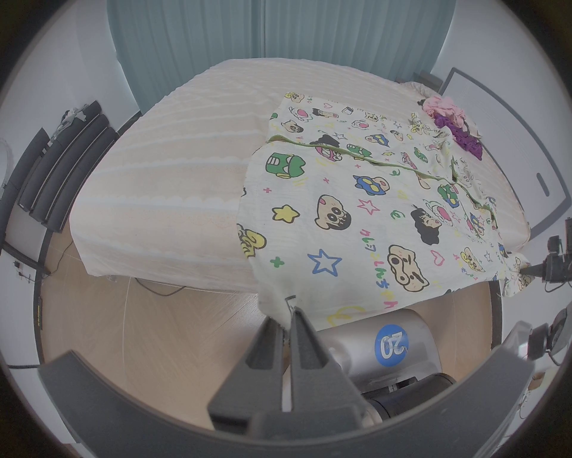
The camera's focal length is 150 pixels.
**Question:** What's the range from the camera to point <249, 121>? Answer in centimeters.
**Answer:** 26.3 cm

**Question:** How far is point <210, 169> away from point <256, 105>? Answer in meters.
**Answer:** 0.235 m

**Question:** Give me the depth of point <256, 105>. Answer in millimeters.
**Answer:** 303 mm

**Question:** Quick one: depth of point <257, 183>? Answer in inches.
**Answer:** 6.1 in

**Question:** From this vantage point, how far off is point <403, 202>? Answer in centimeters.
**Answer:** 16.6 cm

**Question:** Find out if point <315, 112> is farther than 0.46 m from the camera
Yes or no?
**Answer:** No

